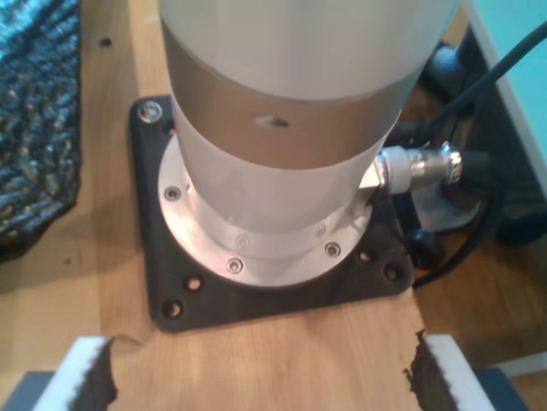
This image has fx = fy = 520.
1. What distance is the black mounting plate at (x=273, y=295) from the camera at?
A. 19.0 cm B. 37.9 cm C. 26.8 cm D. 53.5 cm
C
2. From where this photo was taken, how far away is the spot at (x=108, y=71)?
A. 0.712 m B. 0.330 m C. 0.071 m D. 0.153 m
B
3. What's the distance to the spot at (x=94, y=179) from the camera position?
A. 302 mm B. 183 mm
A
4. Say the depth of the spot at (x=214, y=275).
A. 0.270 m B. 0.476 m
A
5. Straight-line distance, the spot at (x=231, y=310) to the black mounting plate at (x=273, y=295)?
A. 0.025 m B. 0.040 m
A
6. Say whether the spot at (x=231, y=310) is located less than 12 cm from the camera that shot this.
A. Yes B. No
B
